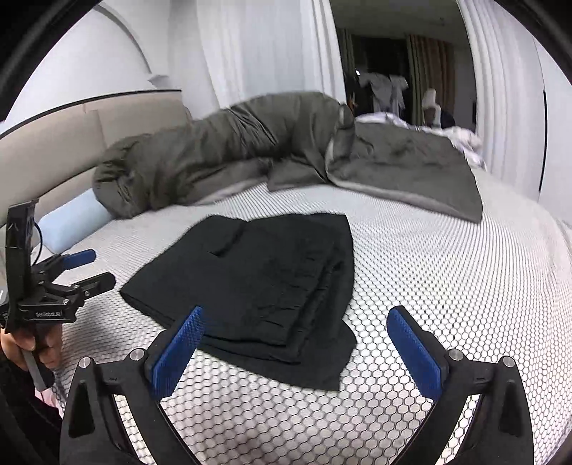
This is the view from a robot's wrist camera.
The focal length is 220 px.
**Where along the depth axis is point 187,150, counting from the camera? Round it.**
0.66 meters.

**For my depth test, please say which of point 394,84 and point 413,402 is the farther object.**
Point 394,84.

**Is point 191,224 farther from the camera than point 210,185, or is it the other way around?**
Point 210,185.

